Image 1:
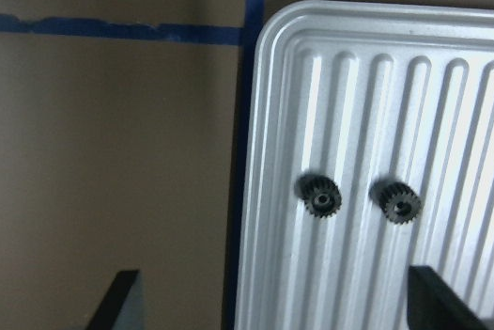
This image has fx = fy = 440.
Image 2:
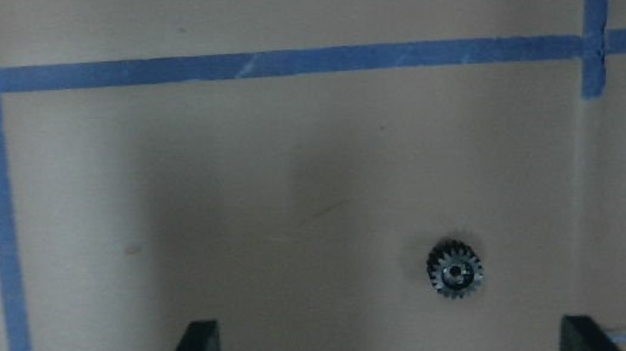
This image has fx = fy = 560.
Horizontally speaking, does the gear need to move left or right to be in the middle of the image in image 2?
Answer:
left
